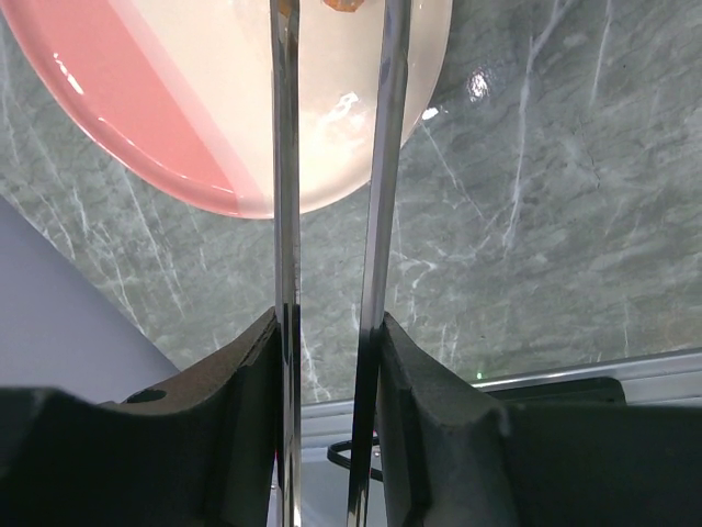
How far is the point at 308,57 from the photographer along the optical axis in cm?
20.0

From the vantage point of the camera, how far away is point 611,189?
0.727 ft

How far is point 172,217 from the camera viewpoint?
284 millimetres

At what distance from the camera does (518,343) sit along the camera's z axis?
0.990 ft

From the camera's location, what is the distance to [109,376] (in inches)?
14.77

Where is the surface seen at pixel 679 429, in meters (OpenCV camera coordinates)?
(0.025, 0.012, 0.032)

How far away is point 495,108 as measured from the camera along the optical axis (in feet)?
0.677

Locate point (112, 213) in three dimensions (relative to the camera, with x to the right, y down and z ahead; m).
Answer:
(-0.162, -0.036, 0.291)

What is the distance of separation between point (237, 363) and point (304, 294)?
21.5cm

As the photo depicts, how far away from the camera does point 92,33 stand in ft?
0.682

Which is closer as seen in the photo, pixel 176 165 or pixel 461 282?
pixel 176 165

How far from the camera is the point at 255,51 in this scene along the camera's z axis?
0.202 m

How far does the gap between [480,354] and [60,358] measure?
1.080ft

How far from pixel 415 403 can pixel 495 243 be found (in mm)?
200

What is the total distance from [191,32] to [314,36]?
0.060 metres

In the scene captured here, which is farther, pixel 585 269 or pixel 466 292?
pixel 466 292

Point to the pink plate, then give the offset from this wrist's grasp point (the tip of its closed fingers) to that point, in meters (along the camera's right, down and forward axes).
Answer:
(166, 110), offset (-0.092, -0.101, 0.078)

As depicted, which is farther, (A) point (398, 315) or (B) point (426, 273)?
(A) point (398, 315)
